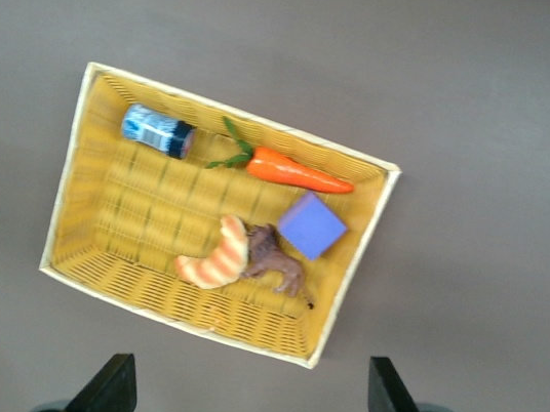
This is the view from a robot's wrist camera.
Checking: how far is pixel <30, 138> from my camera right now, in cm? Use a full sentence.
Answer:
In camera coordinates, pixel <30, 138> has a depth of 55.7 cm.
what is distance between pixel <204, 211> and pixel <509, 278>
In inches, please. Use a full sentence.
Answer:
The segment joining pixel <204, 211> and pixel <509, 278> has a length of 17.5 in.
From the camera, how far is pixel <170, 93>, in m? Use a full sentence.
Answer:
The range from the camera to pixel <170, 93> is 0.453 m.
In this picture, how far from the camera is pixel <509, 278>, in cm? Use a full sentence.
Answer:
The camera sees pixel <509, 278> at a depth of 55.5 cm.
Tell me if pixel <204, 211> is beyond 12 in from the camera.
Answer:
yes
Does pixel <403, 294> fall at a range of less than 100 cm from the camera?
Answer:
yes
